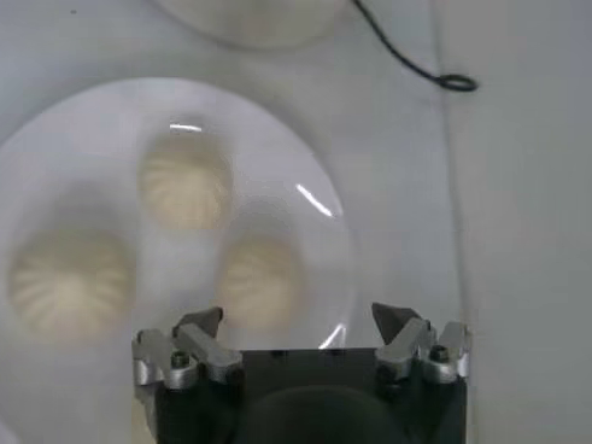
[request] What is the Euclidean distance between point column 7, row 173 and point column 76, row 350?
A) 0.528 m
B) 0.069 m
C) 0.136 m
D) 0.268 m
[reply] C
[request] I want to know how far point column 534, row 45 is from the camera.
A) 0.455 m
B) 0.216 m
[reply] A
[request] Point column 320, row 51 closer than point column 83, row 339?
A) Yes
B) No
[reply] B
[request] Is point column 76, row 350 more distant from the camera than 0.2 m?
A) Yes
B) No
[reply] A
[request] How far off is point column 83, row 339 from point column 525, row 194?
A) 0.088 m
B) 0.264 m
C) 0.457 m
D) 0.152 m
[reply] C
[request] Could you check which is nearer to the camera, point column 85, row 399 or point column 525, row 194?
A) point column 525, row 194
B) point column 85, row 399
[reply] B
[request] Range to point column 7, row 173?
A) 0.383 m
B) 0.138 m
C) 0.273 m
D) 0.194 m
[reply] C
